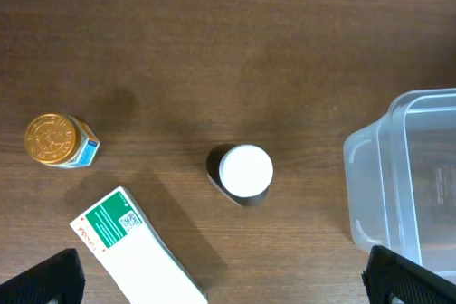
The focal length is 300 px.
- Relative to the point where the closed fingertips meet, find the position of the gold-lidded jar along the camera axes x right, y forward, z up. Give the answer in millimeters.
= (-129, 125, 49)
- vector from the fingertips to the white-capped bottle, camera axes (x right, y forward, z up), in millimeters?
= (11, 69, 27)
